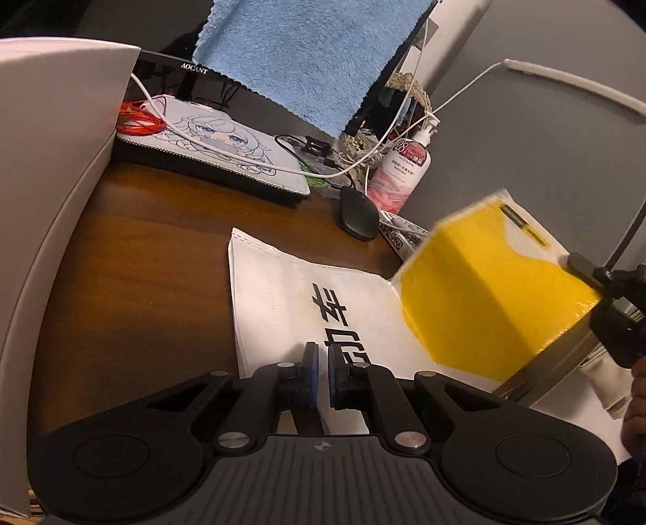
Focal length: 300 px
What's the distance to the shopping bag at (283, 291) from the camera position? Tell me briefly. Somewhere near 193 millimeters.
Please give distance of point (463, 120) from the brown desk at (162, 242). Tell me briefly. About 531 millimeters, straight-line.
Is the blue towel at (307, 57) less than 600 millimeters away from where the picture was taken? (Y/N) Y.
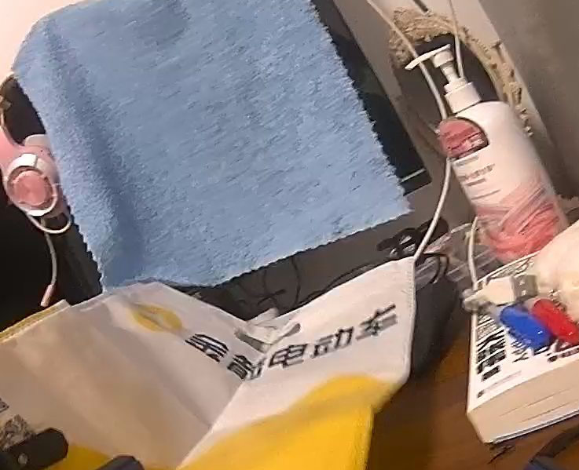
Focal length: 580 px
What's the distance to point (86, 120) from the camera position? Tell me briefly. Somewhere near 604 millimeters.
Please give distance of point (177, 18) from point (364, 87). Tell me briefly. About 211 millimeters, straight-line.
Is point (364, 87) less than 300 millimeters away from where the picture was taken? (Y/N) N.
